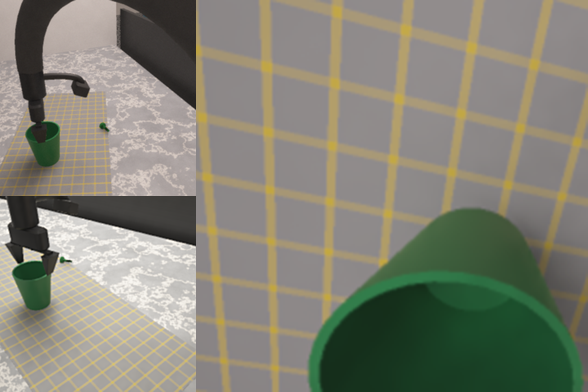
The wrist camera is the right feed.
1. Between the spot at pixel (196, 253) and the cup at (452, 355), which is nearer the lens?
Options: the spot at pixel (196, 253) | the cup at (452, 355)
the cup at (452, 355)
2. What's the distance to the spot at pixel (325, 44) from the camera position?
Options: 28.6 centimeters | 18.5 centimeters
18.5 centimeters
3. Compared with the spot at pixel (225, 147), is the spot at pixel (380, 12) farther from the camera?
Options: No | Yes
No
